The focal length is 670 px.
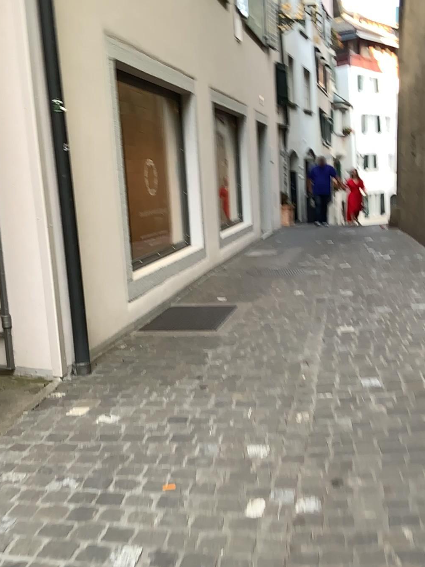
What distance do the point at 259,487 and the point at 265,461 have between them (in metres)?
0.22

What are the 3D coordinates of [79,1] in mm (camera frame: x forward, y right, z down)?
(4515, -894, -1900)

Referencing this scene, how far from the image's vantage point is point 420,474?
2581 mm

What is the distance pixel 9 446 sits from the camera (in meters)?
3.12

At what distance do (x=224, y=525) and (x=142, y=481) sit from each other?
47 centimetres

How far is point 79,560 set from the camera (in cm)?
218

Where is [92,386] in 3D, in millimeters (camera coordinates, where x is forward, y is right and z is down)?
(3990, -705, 602)

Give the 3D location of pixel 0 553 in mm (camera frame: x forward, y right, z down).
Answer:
(2236, -688, 877)

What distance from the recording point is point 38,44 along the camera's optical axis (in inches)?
151

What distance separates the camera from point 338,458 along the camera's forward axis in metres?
2.80

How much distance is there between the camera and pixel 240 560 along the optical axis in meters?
2.16

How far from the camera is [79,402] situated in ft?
12.2

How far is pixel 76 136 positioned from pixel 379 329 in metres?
2.45

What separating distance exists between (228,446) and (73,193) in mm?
1973

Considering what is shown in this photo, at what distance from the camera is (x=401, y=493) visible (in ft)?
8.08

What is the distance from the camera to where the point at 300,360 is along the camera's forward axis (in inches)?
166
